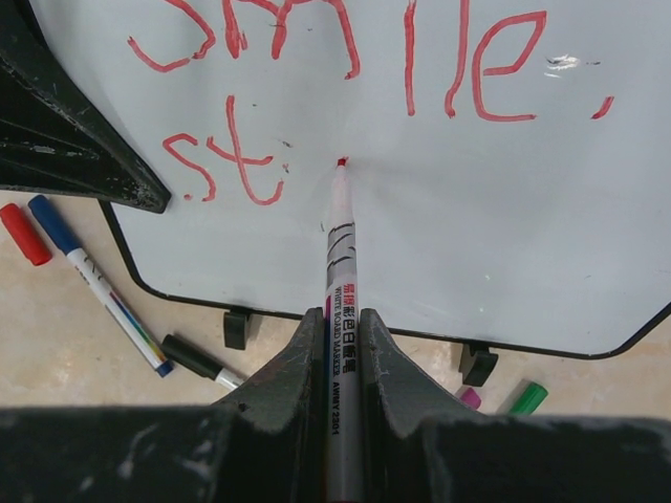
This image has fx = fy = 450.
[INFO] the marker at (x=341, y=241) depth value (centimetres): 15.2
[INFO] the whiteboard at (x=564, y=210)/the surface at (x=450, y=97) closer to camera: surface at (x=450, y=97)
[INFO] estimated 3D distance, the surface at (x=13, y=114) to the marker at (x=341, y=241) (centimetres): 13.1
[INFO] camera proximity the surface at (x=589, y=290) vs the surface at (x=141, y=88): surface at (x=141, y=88)
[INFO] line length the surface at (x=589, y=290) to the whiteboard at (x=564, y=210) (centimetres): 6.2
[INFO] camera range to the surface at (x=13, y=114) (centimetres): 17.1
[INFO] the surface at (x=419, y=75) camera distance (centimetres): 15.7
